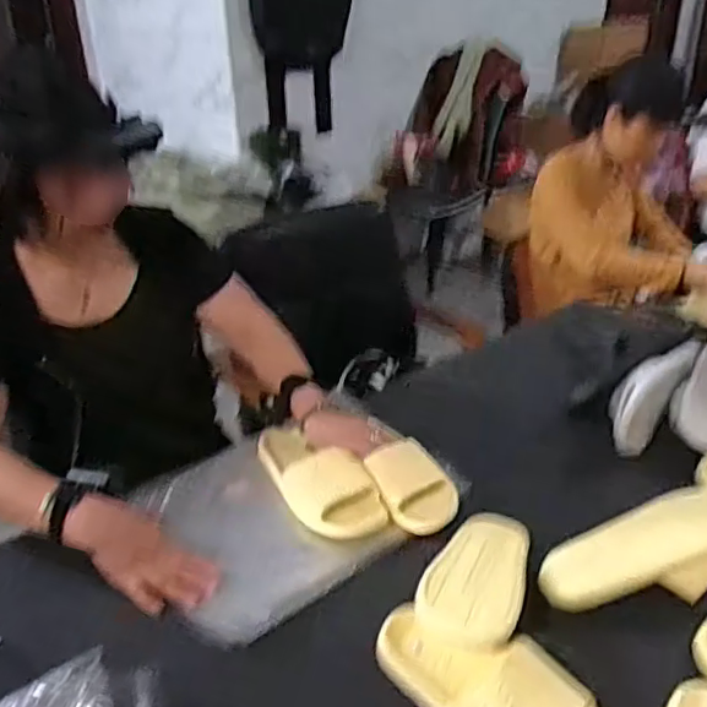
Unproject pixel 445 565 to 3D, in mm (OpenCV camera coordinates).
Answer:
(101, 232, 777)

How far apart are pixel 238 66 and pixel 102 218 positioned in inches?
71.78

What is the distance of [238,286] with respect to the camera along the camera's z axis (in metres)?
1.159

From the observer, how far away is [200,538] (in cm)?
89.2

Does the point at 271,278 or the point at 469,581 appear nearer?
the point at 469,581

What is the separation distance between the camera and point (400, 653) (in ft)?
2.448

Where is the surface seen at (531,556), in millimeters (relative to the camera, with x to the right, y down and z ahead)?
(211, 242, 845)

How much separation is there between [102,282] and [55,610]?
471 mm

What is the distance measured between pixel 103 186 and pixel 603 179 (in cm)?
123.0

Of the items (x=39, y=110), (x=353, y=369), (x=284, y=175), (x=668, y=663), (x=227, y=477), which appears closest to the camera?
(x=668, y=663)

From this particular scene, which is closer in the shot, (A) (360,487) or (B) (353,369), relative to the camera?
(A) (360,487)

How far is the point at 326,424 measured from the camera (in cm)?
101.8

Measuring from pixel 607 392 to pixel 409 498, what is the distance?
0.381 metres

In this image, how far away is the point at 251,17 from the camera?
8.393 ft

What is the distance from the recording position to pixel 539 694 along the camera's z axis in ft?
2.241

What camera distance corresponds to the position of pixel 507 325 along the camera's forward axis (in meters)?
1.812

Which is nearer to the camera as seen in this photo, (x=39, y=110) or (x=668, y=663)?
(x=668, y=663)

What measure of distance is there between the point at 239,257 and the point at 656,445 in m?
1.044

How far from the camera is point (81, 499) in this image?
86.5cm

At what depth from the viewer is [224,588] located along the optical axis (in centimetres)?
83.8

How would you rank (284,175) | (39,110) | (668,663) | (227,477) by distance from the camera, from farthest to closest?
(284,175) → (227,477) → (39,110) → (668,663)

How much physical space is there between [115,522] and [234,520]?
14.8cm

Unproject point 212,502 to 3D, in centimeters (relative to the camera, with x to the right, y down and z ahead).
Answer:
(-19.2, 20.3, 95.8)
